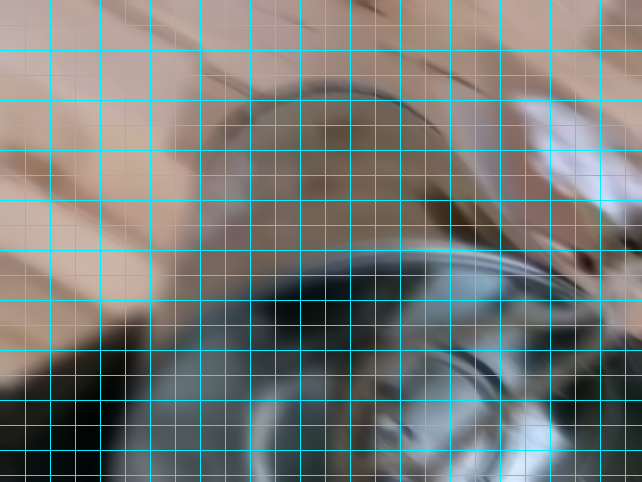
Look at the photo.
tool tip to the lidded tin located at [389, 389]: 4 centimeters
